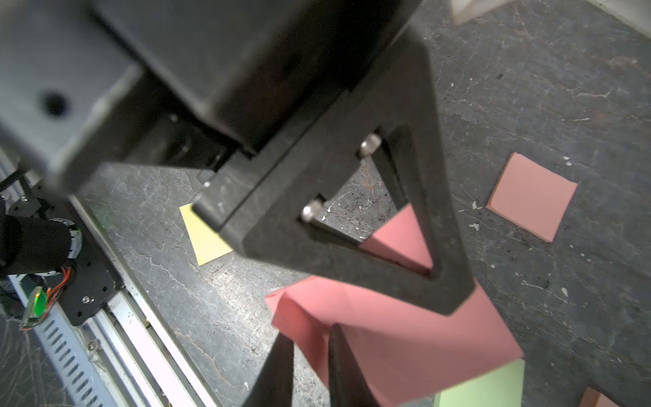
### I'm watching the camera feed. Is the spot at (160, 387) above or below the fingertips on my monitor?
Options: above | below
below

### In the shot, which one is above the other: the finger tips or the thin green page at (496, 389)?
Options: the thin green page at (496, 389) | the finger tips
the finger tips

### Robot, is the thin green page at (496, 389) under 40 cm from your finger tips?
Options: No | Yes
Yes

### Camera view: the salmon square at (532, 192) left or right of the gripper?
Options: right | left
right

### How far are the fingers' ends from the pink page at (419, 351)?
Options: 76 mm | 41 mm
41 mm

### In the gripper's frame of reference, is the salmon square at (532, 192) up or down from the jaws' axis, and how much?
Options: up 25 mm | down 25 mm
down 25 mm

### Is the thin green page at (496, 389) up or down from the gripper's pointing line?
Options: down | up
down

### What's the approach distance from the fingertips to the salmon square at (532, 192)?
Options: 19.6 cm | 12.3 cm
19.6 cm

